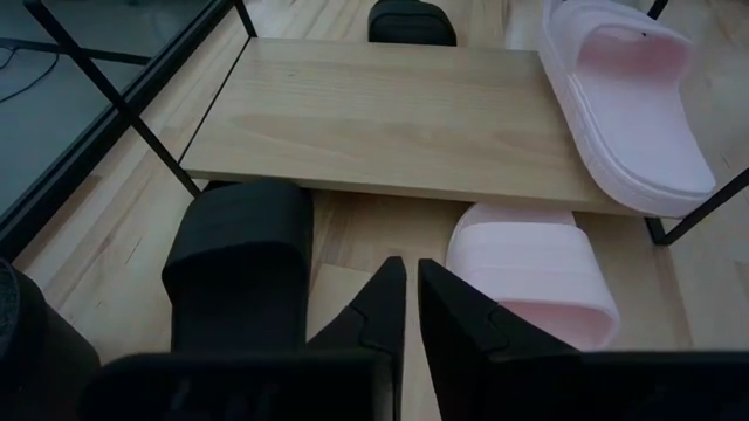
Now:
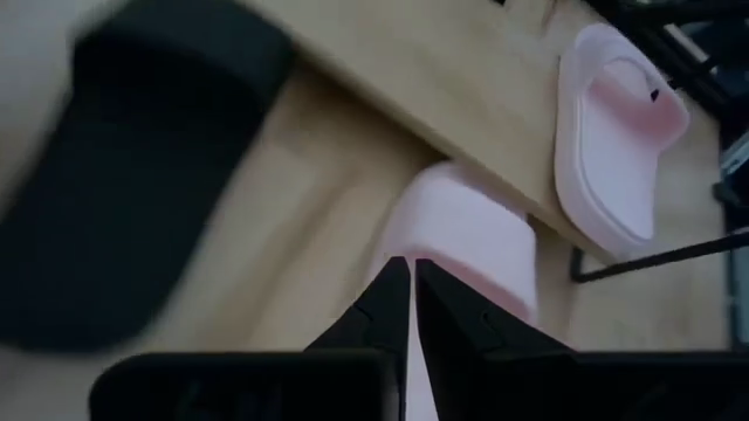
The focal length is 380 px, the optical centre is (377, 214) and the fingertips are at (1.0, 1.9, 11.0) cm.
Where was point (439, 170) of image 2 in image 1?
[468, 215]
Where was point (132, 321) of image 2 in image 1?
out of view
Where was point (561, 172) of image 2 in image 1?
[589, 161]
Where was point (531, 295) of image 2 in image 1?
[602, 294]
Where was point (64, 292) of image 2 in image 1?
out of view
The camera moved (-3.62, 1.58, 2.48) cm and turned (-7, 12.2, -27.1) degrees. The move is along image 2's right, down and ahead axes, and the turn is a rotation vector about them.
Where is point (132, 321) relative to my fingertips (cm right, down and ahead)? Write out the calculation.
Match in image 1: out of view, so can't triangulate
Estimated depth ≈ 17.3 cm
Right of the camera = (x - centre x) × depth / focal length = (132 - 377) × 17.3 / 380 = -11.2 cm
Down from the camera = (y - centre y) × depth / focal length = (321 - 214) × 17.3 / 380 = 4.9 cm
From the fingertips = (right, down, depth) - fingertips = (-11.2, 4.9, 17.3) - (1.0, 1.9, 11.0) = (-12.2, 3.0, 6.3) cm
Between the fingers? no
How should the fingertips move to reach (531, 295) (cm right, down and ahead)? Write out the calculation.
Match in image 1: (602, 294)
Lens distortion: small
Without the rotation = (602, 294) rotated by (7, -12.2, 27.1) degrees = (459, 309)
Disparity in x = 459 - 531 = -72 px
Pixels from centre = 459 - 377 = 82 px
Depth = (focal length × move right - pixels from centre × move ahead) / disparity = (380 × (-3.62) - 82 × 2.48) / (-72) = (-1375.6 - 203.36) / (-72) = -1578.96 / (-72) = 21.9 cm
Right of the camera = (x - centre x) × depth / focal length = (531 - 377) × 21.9 / 380 = 8.9 cm
Down from the camera = (y - centre y) × depth / focal length = (295 - 214) × 21.9 / 380 = 4.7 cm
From the fingertips = (right, down, depth) - fingertips = (8.9, 4.7, 21.9) - (1.0, 1.9, 11.0) = (7.9, 2.8, 10.9) cm
Between the fingers? no
